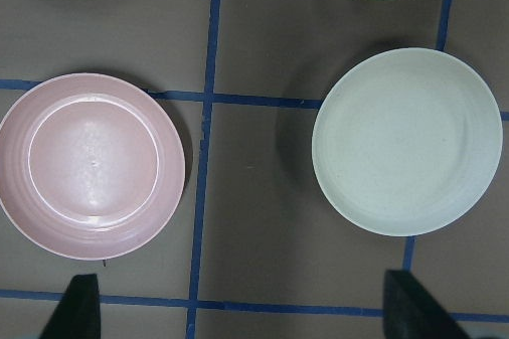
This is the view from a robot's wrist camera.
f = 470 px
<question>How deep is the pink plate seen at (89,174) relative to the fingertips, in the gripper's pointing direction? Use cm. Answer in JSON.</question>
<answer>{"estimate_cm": 34.9}</answer>
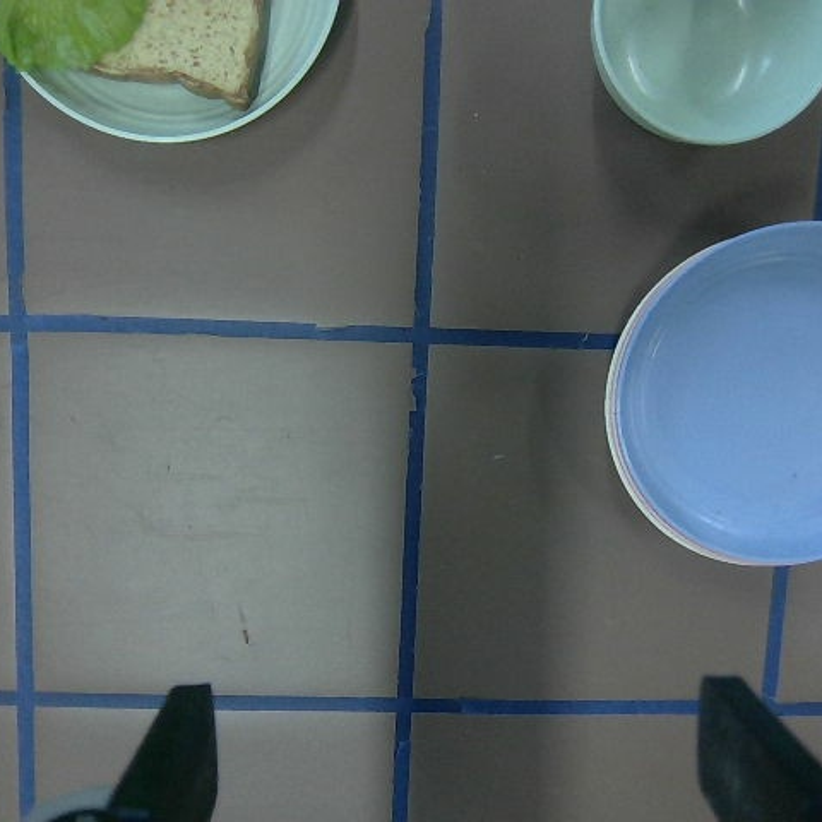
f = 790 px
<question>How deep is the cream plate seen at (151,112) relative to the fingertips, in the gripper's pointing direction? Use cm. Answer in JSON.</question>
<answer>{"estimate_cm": 31.8}</answer>
